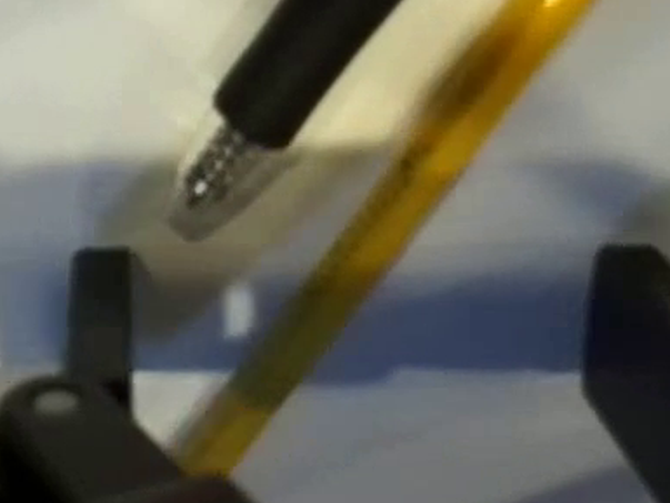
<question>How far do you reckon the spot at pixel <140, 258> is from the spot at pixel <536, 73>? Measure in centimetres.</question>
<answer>roughly 5.5 centimetres</answer>
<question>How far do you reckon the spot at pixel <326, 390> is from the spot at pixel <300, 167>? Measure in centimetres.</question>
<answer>roughly 3.6 centimetres</answer>
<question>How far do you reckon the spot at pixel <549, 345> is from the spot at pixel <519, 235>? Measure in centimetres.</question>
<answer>roughly 1.8 centimetres</answer>
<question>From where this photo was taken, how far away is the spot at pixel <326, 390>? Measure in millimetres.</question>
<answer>roughly 182 millimetres</answer>
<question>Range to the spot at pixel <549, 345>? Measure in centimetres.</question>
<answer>roughly 18.2 centimetres</answer>
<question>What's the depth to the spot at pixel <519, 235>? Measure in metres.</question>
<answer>roughly 0.173 metres</answer>
